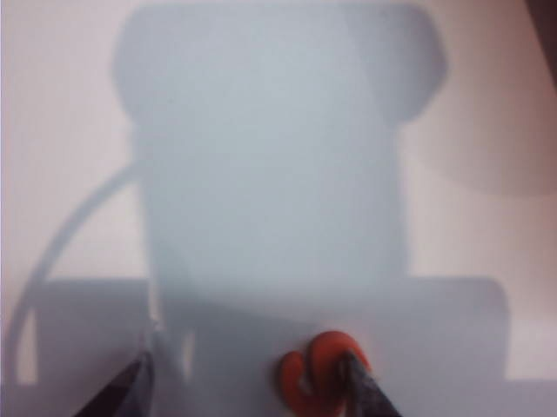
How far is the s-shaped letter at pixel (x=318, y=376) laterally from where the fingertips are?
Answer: Right: 0.018 m.
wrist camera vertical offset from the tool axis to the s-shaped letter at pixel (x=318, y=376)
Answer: Down: 0.011 m.
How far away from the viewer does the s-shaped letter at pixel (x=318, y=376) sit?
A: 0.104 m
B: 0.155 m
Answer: A
